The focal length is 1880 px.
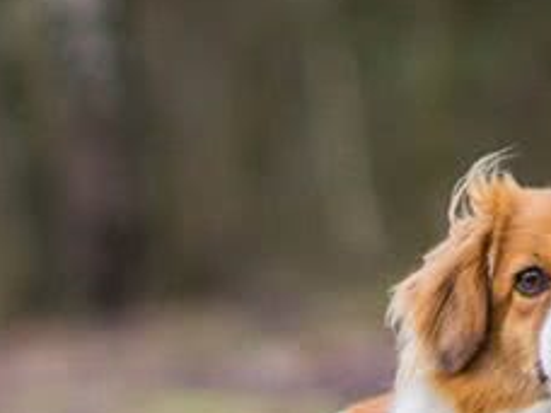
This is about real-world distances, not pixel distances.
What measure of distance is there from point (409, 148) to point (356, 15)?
1.53m

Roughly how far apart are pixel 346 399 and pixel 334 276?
598 centimetres

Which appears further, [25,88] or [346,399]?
[25,88]

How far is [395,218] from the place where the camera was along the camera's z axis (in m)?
18.4

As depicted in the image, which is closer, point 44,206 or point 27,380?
point 27,380

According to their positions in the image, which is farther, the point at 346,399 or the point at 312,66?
the point at 312,66

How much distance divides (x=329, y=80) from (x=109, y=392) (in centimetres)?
632

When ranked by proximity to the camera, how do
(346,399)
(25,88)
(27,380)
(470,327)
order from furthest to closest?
(25,88)
(27,380)
(346,399)
(470,327)

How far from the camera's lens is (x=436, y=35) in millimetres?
18883

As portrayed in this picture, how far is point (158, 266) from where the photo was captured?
1759 cm

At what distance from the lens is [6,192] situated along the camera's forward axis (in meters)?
17.5

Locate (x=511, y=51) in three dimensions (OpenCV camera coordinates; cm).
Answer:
(234, -154, 1875)

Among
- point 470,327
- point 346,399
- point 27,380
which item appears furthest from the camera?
point 27,380

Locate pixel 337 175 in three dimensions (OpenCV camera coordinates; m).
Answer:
(0.62, -0.31, 18.80)

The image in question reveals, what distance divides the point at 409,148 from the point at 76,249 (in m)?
3.56

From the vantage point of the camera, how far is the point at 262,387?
13367mm

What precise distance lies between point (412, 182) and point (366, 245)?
77 cm

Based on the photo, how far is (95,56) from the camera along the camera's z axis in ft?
56.6

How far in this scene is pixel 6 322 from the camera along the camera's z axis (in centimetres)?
1711

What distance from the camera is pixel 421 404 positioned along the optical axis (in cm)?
504

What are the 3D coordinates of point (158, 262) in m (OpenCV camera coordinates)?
(-1.10, 0.52, 17.59)

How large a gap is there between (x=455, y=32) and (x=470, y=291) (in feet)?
46.4

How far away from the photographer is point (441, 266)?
5049 millimetres
